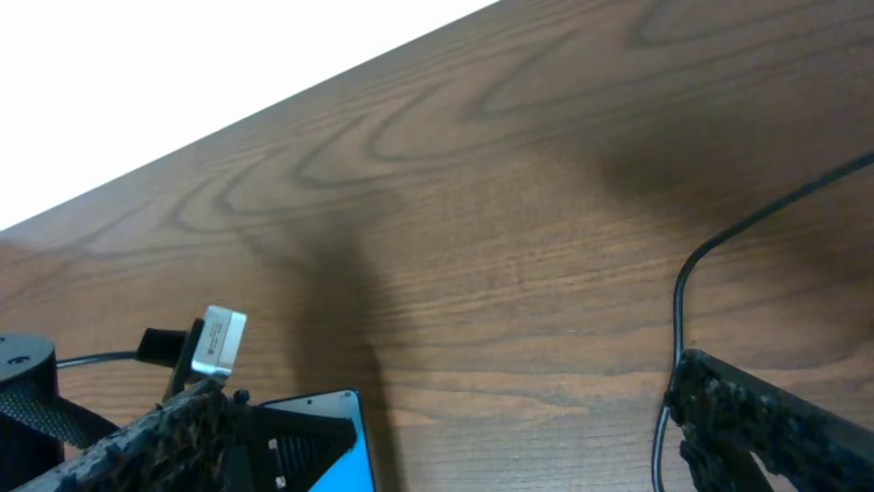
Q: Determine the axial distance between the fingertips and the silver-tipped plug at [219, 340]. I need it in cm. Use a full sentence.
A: The approach-axis offset between the TCP and the silver-tipped plug at [219, 340] is 14.1 cm.
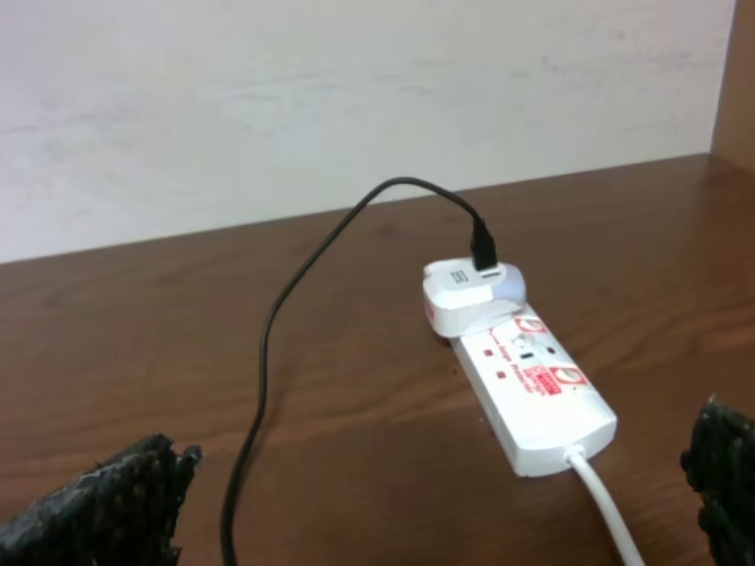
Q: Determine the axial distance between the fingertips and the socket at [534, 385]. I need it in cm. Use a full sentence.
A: The approach-axis offset between the TCP and the socket at [534, 385] is 17.7 cm.
